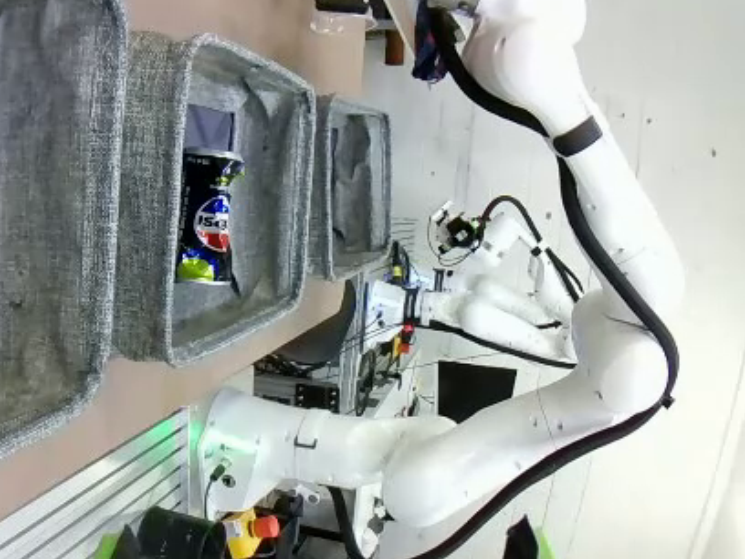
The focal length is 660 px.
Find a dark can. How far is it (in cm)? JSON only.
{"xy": [210, 170], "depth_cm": 51.5}
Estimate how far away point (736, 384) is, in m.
3.067
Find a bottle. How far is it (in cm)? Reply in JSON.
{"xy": [247, 530], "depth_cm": 108.3}
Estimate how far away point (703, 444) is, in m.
3.212
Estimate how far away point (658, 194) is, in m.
3.007
